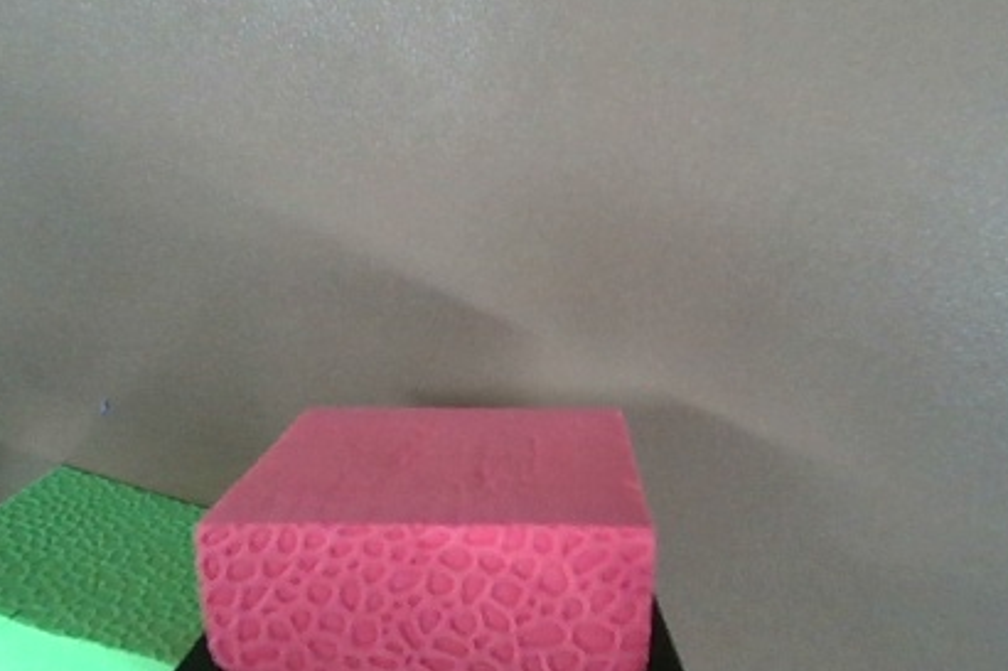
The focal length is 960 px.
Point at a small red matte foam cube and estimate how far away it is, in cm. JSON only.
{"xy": [426, 578], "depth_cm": 12.2}
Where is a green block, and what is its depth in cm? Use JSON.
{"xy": [60, 598], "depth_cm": 18.8}
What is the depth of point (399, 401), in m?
0.222
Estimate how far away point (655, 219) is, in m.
0.207
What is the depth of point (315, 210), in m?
0.214
